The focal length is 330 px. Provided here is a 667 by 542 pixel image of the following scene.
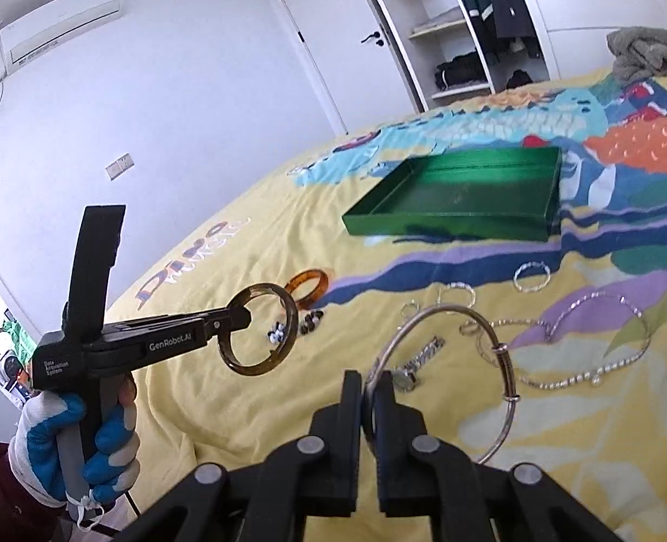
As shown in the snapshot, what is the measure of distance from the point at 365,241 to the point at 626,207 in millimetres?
362

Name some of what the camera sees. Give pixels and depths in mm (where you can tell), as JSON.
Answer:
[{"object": "watch", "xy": [416, 365], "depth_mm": 272}, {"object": "thin silver wire bangle", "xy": [500, 354]}, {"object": "bed", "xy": [448, 225], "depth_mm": 387}]

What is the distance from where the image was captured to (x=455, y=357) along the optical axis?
0.848ft

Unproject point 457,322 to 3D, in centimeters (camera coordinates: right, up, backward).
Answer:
(11.5, -4.8, -29.2)

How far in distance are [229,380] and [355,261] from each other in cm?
22.9

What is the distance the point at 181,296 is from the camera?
649mm

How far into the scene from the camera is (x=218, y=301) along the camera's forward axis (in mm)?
562

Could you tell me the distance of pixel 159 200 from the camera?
5.752 ft

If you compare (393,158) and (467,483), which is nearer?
(467,483)

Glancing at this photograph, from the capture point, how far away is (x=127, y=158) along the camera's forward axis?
62.32 inches

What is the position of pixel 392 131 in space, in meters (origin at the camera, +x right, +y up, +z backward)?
(0.183, 0.461, -1.007)

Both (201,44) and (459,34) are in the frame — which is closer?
(459,34)

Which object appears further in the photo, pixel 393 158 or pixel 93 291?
pixel 393 158

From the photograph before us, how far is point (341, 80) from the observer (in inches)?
91.97

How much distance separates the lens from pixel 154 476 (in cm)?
29.2

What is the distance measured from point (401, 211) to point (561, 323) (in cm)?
33.7

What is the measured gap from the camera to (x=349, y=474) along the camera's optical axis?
6.9cm

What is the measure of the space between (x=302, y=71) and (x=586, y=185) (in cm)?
275.7
